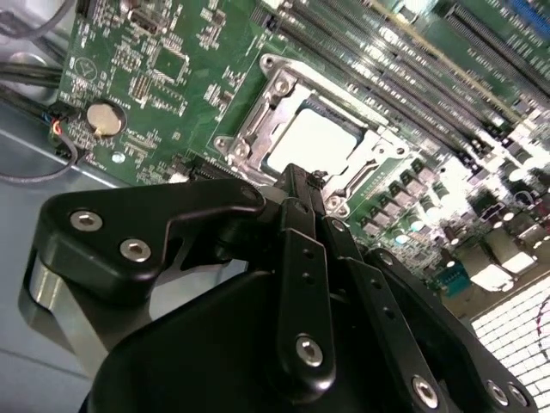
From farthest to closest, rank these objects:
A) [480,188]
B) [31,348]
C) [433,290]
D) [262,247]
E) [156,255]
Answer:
[433,290] → [480,188] → [31,348] → [262,247] → [156,255]

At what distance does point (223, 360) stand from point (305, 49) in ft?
0.52

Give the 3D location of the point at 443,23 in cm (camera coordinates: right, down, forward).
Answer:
(8.3, -8.9, 16.5)

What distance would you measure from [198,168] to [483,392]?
179 mm

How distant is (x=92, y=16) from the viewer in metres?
0.17

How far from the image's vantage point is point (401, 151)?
0.681 ft

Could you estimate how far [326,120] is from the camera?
0.623ft

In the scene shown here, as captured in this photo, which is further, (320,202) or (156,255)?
(320,202)

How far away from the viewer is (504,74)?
0.17m

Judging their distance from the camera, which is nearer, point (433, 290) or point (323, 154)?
point (323, 154)

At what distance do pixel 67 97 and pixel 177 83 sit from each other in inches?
2.70

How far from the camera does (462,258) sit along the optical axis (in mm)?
241

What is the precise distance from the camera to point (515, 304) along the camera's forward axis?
21.9 cm

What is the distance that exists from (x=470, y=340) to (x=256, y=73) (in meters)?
0.16

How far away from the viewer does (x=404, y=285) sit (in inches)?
4.24

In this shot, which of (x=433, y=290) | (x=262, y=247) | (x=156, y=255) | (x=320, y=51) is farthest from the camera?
(x=433, y=290)

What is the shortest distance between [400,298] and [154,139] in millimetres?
171

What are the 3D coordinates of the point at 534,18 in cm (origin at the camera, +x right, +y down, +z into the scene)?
(12.4, -8.9, 16.1)

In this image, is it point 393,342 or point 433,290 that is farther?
point 433,290

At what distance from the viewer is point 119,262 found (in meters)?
0.07

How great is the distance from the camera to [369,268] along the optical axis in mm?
99

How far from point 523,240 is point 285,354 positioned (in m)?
0.23

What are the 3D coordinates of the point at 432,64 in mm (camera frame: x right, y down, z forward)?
(82, -72, 175)
